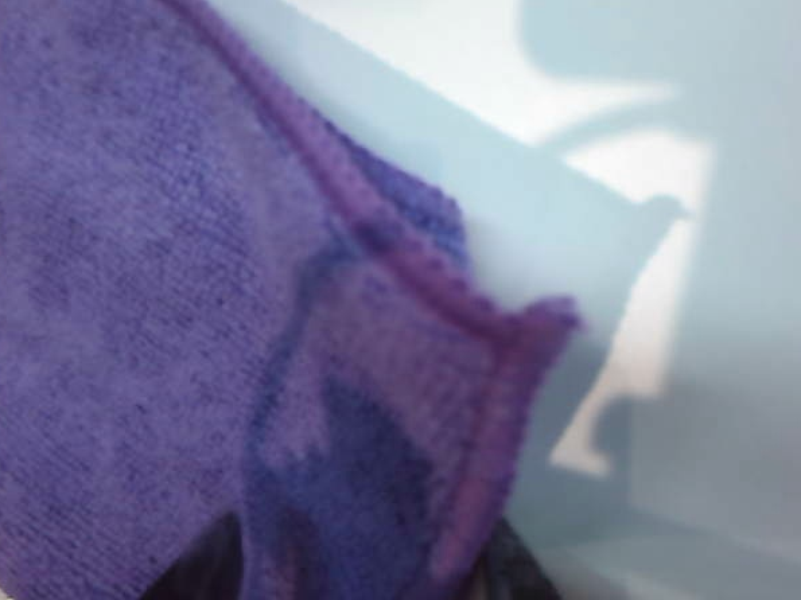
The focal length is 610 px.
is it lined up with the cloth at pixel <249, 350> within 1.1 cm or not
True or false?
false
